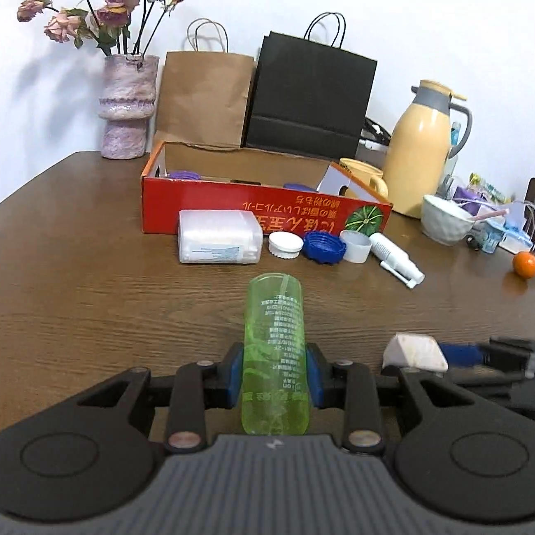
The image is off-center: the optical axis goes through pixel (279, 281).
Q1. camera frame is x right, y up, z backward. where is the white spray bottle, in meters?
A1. [0.153, 0.022, -0.375]

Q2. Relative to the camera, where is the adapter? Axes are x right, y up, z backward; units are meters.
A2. [0.103, -0.059, -0.209]

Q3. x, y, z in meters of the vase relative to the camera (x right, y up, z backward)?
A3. [-0.306, 0.345, -0.514]

